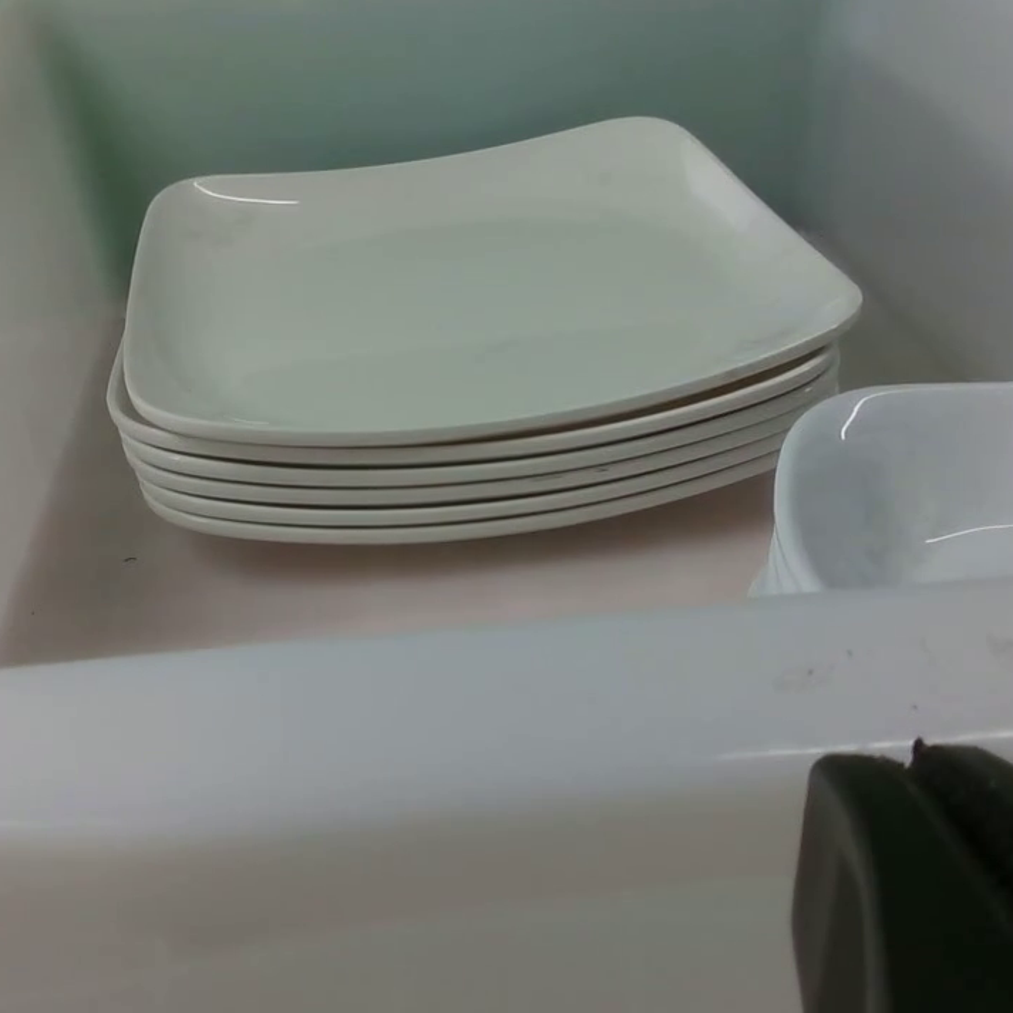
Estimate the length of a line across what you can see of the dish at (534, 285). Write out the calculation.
Real size ≈ 23.5 cm
Opposite edges: (125, 339), (805, 243)
Apparent size = √((805 − 125)² + (339 − 243)²) = 687 px
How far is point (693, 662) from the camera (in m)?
0.147
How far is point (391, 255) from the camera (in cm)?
51.8
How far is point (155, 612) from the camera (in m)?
0.400
